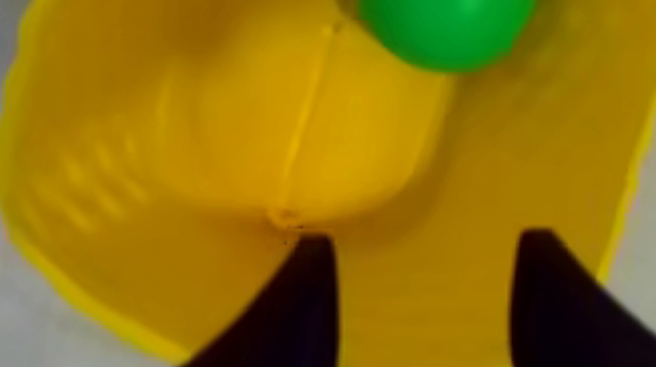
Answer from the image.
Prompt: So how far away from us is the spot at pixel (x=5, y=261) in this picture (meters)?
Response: 0.337 meters

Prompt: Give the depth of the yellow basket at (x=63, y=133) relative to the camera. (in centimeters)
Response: 24.5 centimeters

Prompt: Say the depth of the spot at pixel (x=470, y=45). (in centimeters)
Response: 27.5 centimeters

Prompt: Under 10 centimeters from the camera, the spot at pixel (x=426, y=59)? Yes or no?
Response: no

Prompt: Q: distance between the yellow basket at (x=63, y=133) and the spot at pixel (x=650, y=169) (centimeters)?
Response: 25.7 centimeters

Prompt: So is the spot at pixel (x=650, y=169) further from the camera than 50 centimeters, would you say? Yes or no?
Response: no

